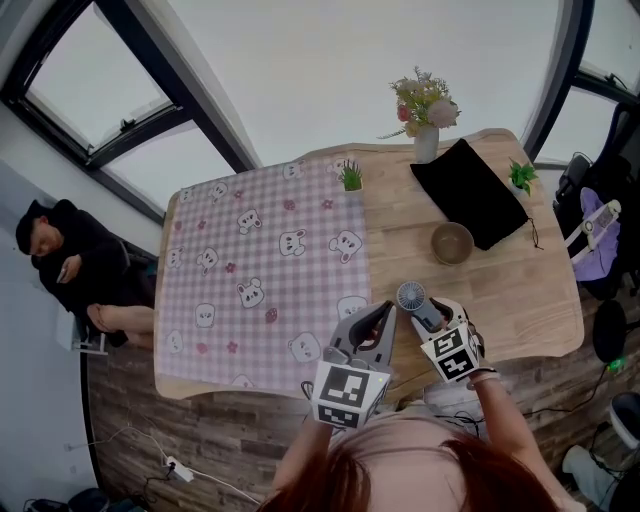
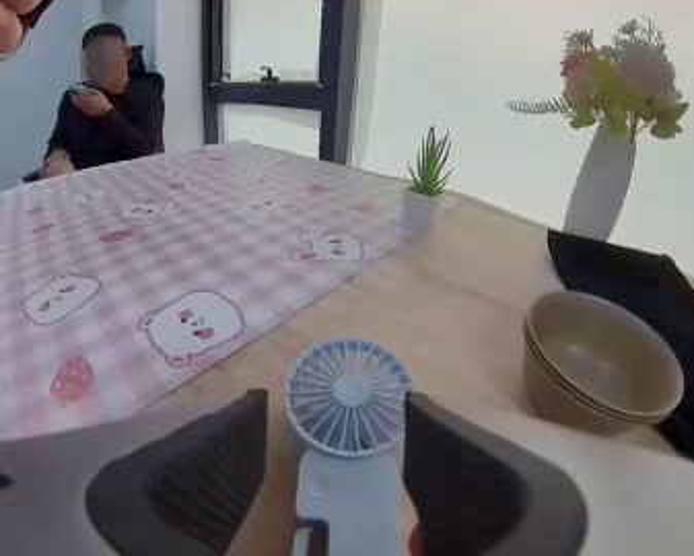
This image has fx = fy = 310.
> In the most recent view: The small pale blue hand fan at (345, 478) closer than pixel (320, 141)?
Yes.
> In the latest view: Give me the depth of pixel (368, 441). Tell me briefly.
Close to 145 millimetres.
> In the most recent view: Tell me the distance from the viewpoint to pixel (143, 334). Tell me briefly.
Its depth is about 228 millimetres.
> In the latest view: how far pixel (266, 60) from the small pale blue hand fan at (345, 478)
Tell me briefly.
1587 millimetres
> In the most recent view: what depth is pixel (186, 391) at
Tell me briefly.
Somewhere near 193 millimetres.
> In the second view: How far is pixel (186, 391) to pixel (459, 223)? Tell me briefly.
roughly 436 millimetres
